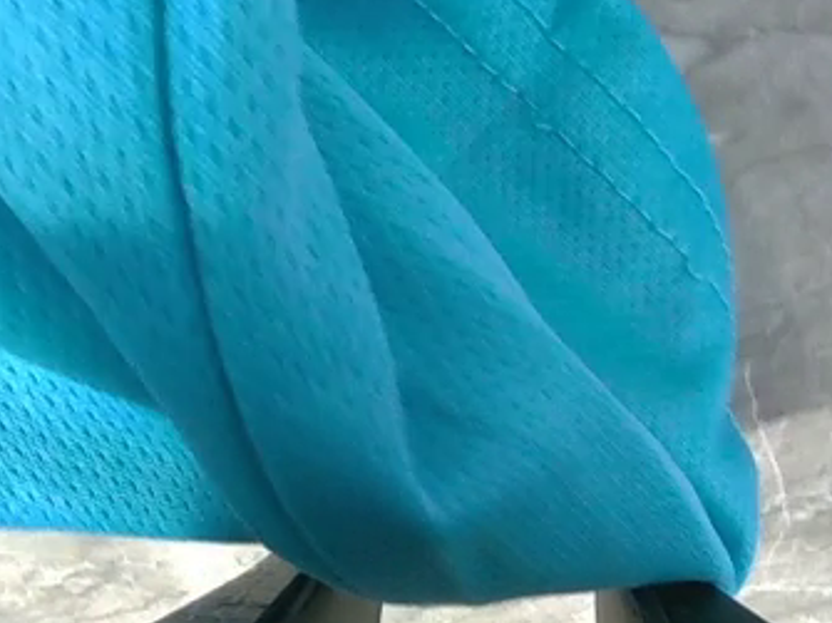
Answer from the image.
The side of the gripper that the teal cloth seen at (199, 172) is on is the left.
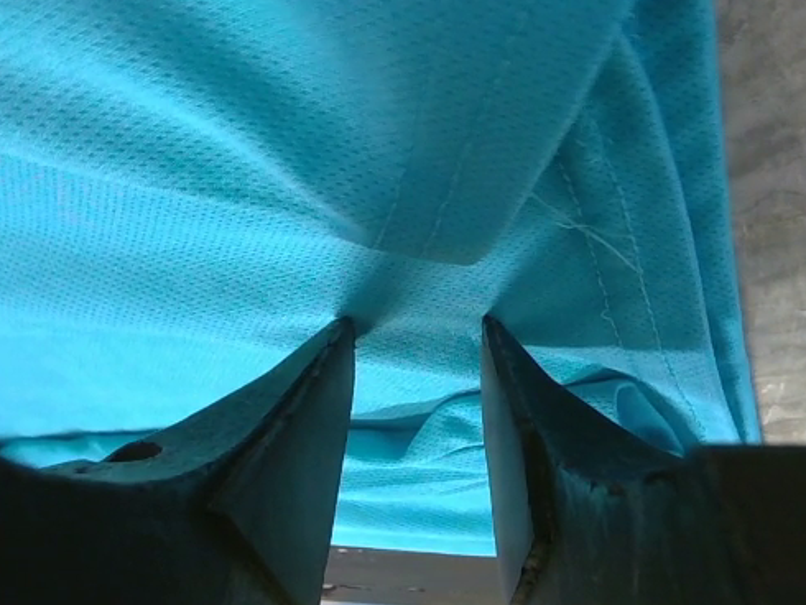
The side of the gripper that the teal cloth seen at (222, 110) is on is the left.
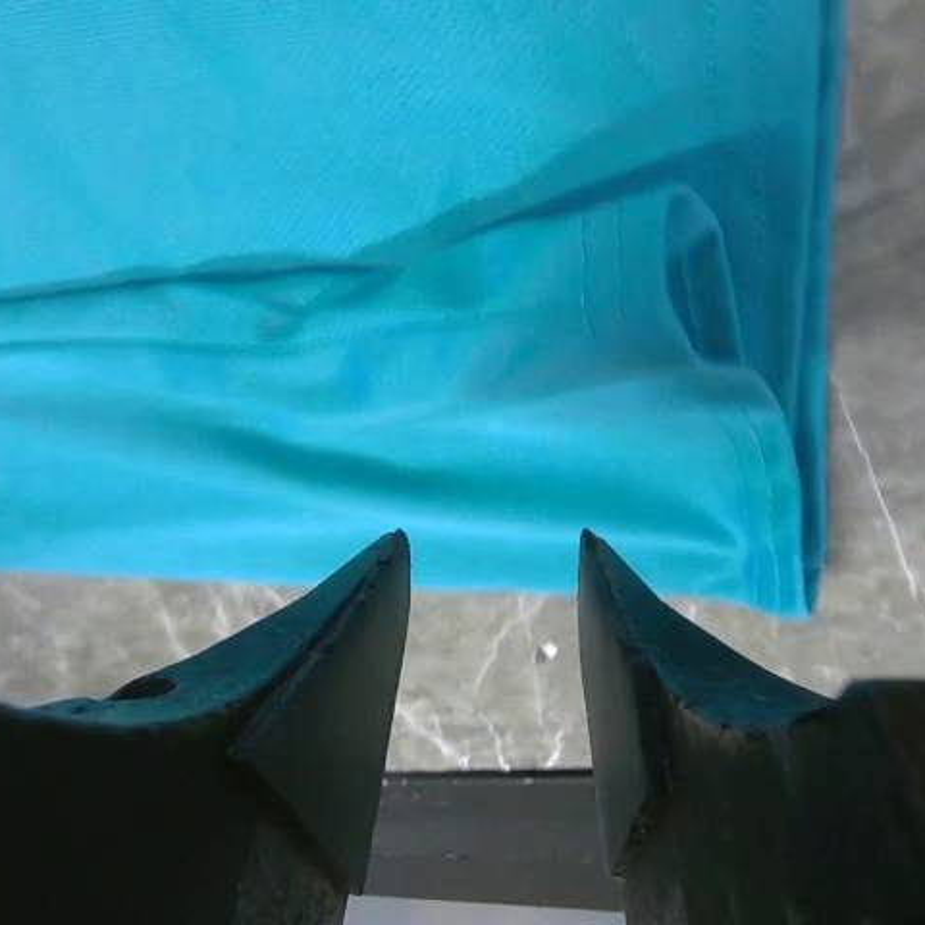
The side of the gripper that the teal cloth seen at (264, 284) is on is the left.
